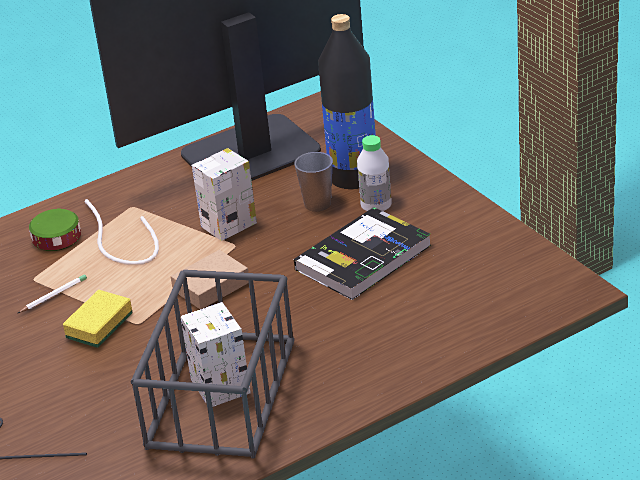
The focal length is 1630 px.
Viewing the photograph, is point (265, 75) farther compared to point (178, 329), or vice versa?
point (265, 75)

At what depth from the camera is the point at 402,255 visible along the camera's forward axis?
2.637m

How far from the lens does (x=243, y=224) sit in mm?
2754

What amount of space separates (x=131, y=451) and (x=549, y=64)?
1.657 meters

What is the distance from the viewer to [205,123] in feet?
15.234

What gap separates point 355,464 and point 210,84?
98.8 cm

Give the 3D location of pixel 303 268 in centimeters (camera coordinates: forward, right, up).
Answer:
(264.1, -2.7, -4.6)

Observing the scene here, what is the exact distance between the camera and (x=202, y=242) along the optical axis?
8.991 feet

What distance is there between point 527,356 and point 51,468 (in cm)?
72.7

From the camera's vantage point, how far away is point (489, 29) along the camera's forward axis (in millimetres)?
4962

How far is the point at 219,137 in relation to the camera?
118.19 inches

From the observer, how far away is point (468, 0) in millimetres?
5130

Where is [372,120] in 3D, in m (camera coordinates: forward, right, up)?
(2.792, 0.090, 0.205)

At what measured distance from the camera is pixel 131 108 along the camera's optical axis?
9.129 ft

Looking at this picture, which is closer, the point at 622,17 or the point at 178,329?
the point at 178,329

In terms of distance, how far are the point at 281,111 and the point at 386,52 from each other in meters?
1.865

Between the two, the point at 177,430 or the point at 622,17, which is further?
the point at 622,17

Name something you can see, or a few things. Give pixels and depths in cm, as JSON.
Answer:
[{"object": "sponge", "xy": [97, 318], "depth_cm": 254.1}, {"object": "pencil", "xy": [54, 293], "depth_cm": 264.5}]
